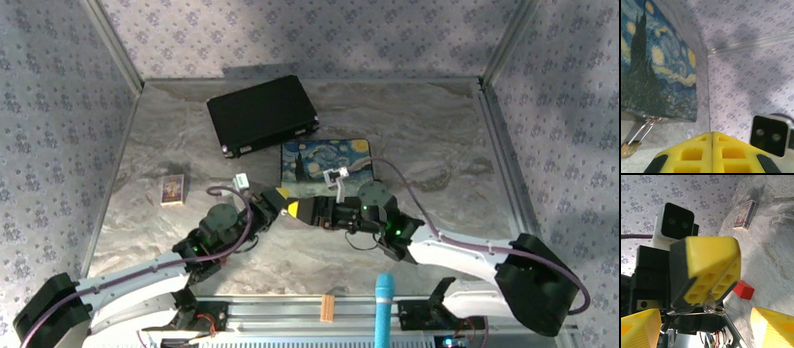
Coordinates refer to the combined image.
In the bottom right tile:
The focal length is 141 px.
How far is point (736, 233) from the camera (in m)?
0.487
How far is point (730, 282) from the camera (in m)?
0.120
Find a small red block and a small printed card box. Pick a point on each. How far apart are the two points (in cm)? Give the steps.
Small red block: at (743, 289), depth ≈ 32.0 cm
Small printed card box: at (744, 214), depth ≈ 43.0 cm
Offset in the image plane ≈ 21.0 cm
Depth offset = 43.0 - 32.0 = 11.0 cm
Total distance = √(offset in the image plane² + depth offset²) = √(21.0² + 11.0²) = 23.7 cm
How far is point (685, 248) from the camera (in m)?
0.109
